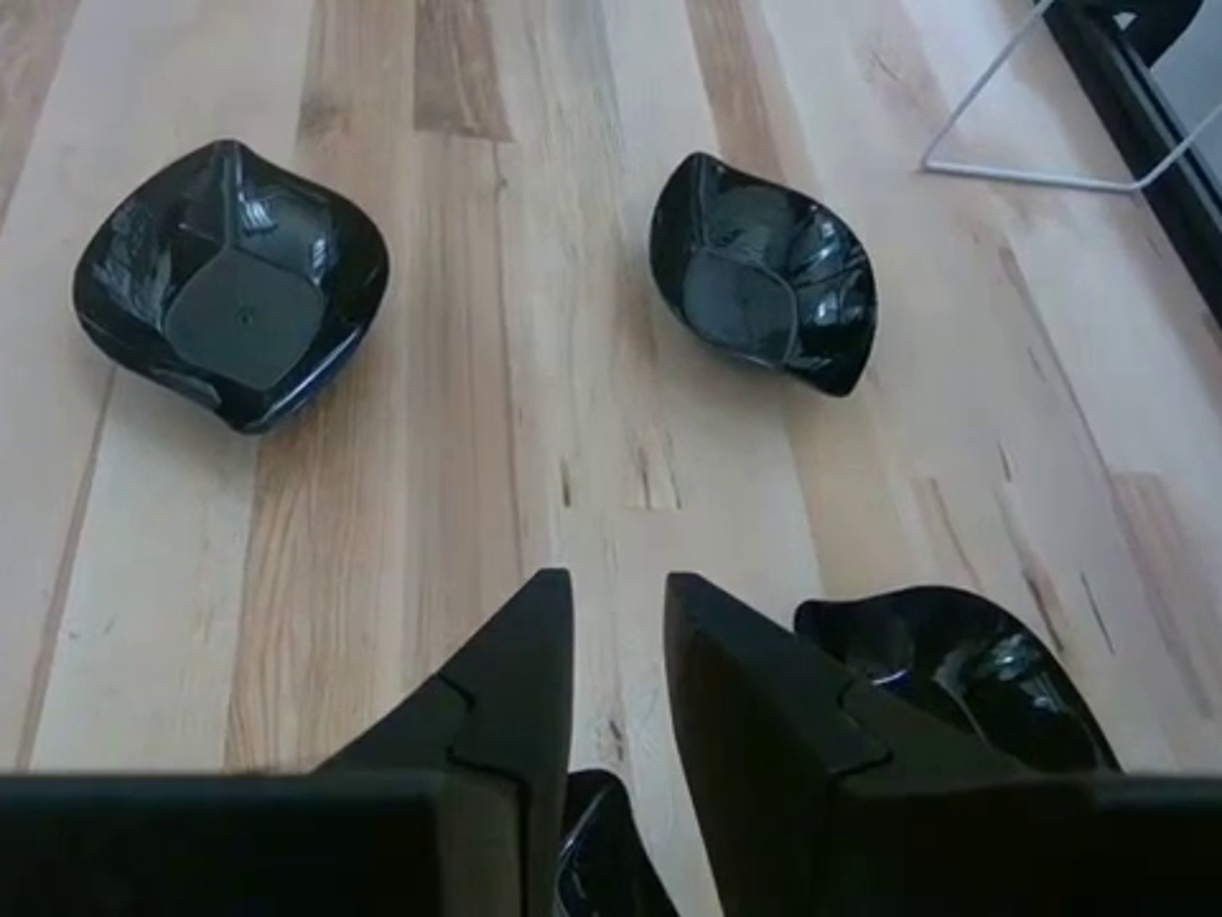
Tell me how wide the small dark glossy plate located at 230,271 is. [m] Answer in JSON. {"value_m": 0.082}
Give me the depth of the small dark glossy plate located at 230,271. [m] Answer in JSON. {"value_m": 0.260}
